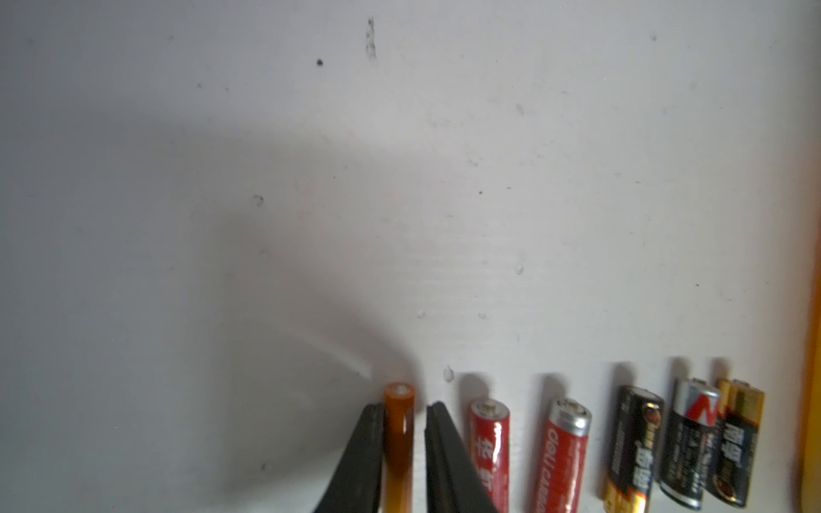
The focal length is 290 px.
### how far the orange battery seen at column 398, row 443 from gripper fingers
0.4 in

